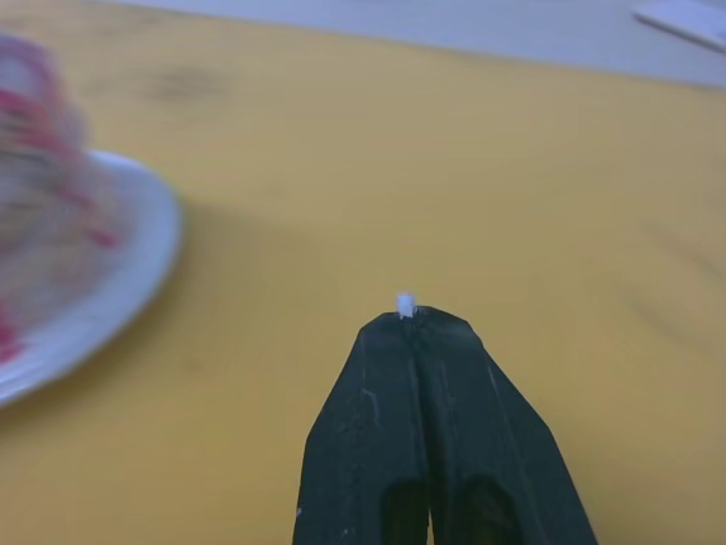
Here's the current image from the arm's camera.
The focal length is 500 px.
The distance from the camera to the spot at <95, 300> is 13.6 cm.
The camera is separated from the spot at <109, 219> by 14.8 cm.
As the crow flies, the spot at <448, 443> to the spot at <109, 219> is 12.8 cm.
